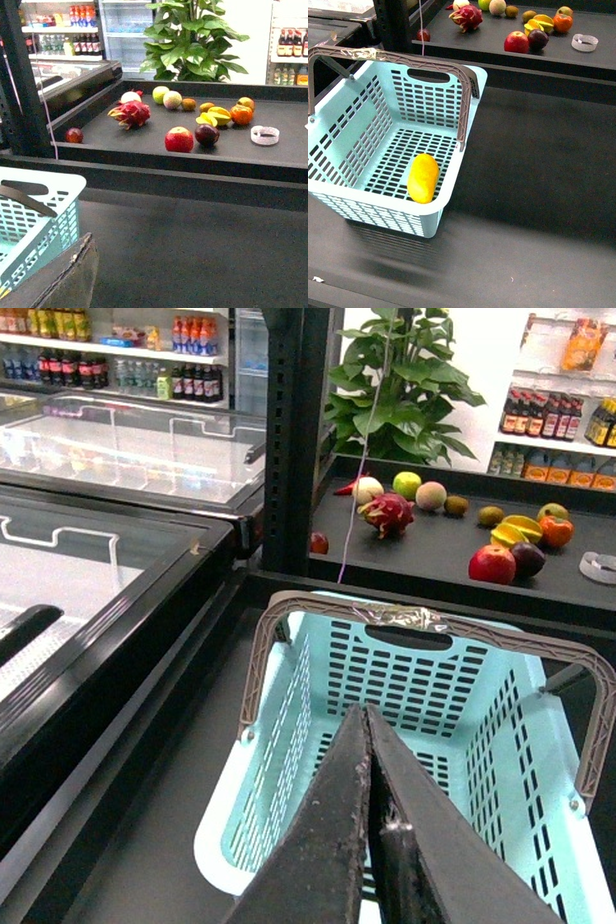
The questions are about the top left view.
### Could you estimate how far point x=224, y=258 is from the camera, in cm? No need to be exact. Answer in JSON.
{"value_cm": 68}

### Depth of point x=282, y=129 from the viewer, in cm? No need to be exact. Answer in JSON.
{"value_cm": 121}

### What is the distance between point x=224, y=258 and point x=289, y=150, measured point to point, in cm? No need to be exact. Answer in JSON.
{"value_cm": 54}

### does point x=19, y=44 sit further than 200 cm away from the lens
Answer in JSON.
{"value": false}

